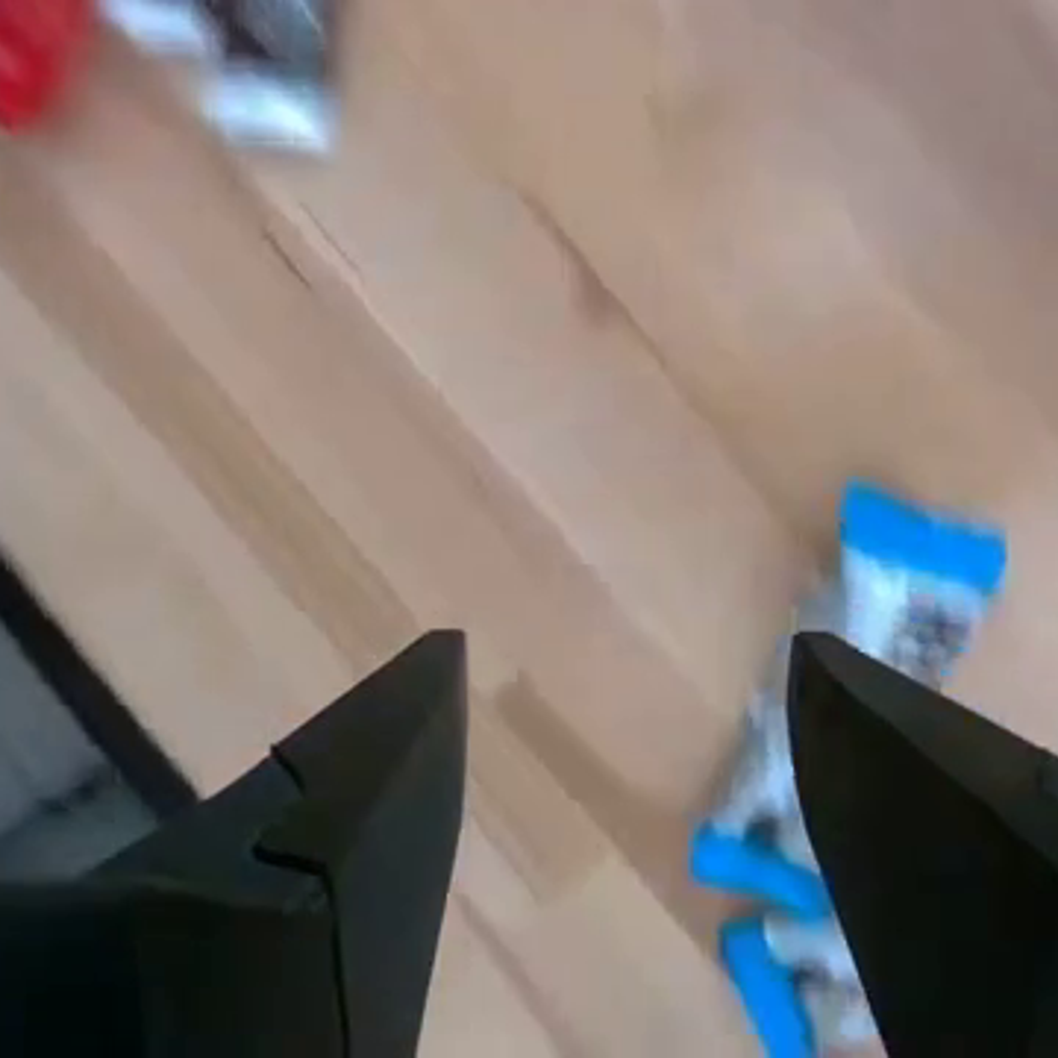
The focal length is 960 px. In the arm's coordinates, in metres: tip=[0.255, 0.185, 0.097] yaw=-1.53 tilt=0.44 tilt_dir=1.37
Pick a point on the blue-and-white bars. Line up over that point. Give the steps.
Blue-and-white bars: at (889, 630)
Where the gripper would land: (815, 501)
Error right in the picture ≈ 0.018 m
Error up in the picture ≈ -0.020 m
Picture right, in the arm's axes = (cos(yaw), sin(yaw)) = (cos(-1.53), sin(-1.53)) = (0.041, -0.999)
Picture up, in the arm's axes = (-sin(yaw), cos(yaw)) = (0.999, 0.041)
Move = error right · picture right + error up · picture up = 0.018 · (0.041, -0.999) + (-0.020) · (0.999, 0.041) = (-0.019, -0.019) m
Target = tip + move = (0.255, 0.185) + (-0.019, -0.019) = (0.236, 0.166) m
Distance to move = √((-0.019)² + (-0.019)²) = 0.027 m
Lined up before moving (within 0.02 m)? 0.027 ≥ 0.02, so no
